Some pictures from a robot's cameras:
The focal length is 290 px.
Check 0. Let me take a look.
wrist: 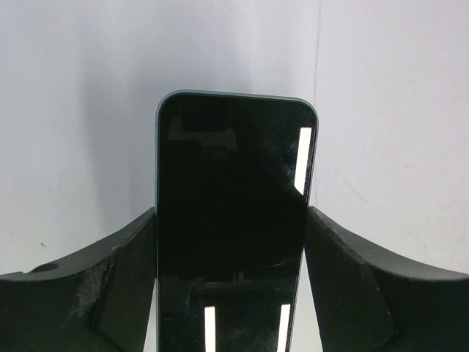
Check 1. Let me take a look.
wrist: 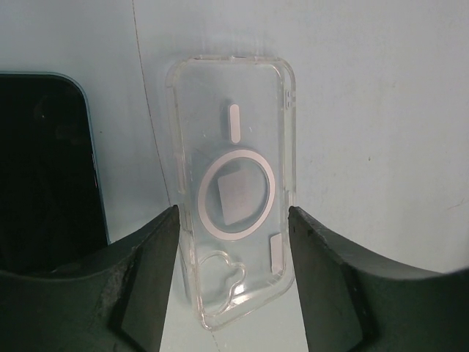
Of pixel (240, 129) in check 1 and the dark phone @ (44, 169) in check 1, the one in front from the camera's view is the dark phone @ (44, 169) in check 1.
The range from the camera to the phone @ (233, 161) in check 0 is 5.0 in.
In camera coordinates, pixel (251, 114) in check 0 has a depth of 4.9 in.
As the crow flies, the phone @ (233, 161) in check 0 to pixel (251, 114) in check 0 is 0.9 in.
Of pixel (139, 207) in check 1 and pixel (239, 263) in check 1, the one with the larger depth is pixel (239, 263) in check 1.
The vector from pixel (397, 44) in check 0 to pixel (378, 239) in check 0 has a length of 5.0 in.
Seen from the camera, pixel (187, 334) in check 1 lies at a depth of 7.0 in.
